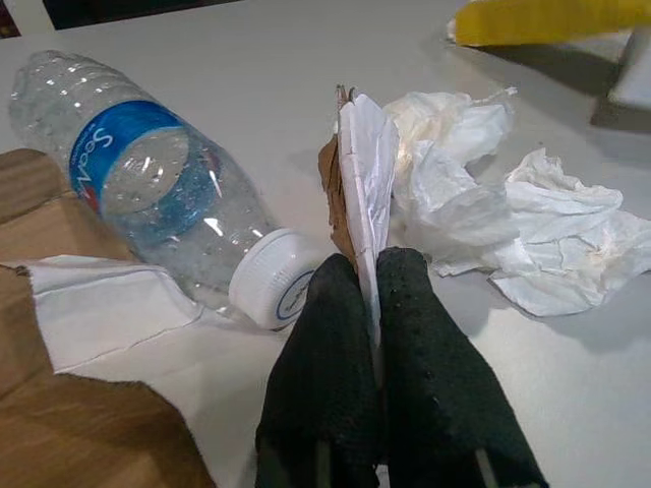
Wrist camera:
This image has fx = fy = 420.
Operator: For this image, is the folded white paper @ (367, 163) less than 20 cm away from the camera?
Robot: yes
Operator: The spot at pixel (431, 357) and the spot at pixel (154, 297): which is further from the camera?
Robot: the spot at pixel (154, 297)
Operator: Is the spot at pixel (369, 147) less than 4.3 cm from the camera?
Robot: no
